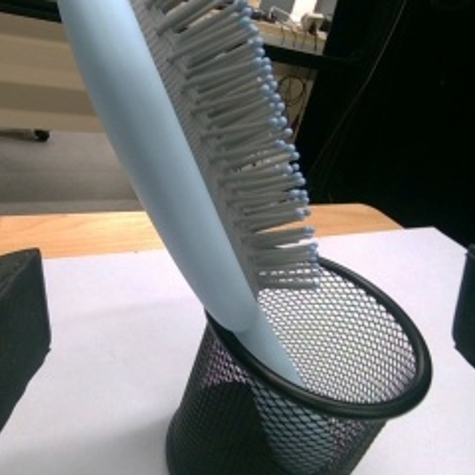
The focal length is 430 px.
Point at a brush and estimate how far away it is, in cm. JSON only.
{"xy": [175, 66], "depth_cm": 9.3}
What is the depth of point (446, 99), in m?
1.325
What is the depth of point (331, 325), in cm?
20.0
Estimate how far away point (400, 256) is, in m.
0.452
